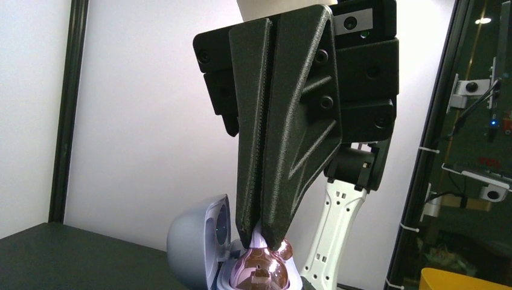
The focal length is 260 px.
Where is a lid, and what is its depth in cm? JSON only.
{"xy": [200, 229], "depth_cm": 7.5}
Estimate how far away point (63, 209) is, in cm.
81.5
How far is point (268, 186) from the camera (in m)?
0.09
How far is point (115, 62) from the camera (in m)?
0.76
